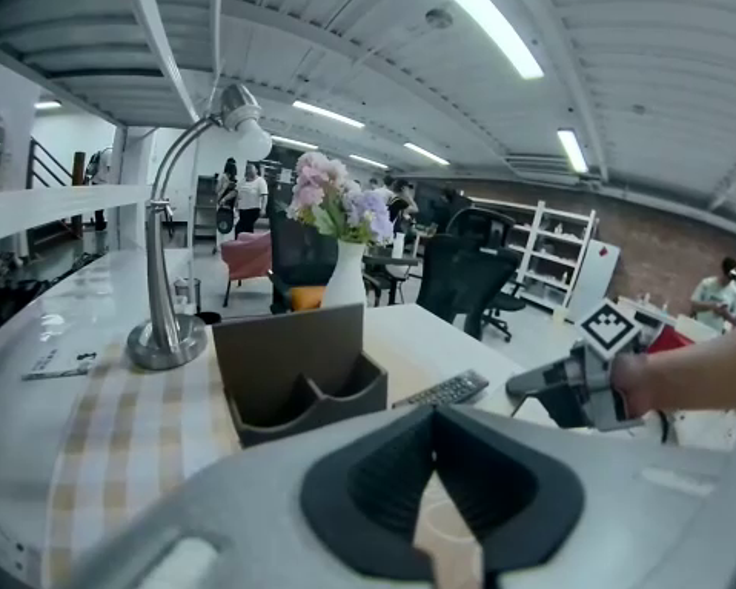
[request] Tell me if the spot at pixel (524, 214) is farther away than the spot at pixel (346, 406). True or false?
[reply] true
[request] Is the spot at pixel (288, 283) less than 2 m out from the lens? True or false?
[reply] true
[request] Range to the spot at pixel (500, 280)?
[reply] 1.04 m
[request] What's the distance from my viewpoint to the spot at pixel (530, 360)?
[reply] 1.86 m
